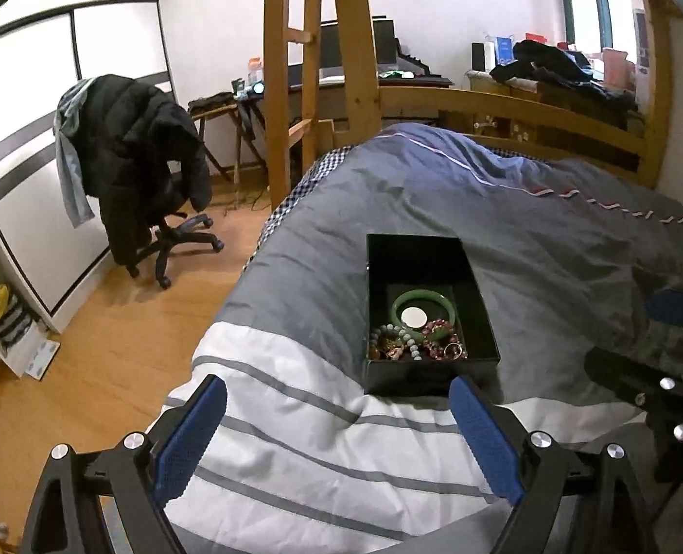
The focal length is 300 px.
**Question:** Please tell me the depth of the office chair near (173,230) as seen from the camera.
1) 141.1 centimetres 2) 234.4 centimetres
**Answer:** 1) 141.1 centimetres

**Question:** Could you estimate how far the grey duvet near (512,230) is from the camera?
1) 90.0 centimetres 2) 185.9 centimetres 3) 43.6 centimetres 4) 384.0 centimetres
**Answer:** 3) 43.6 centimetres

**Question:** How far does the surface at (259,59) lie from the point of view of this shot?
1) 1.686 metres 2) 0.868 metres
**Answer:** 1) 1.686 metres

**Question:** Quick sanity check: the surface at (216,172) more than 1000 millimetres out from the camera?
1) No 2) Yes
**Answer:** 2) Yes

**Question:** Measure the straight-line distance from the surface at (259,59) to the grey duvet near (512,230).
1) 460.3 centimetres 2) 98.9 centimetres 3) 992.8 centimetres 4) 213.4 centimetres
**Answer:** 4) 213.4 centimetres

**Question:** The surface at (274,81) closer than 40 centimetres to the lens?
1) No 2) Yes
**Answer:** 1) No

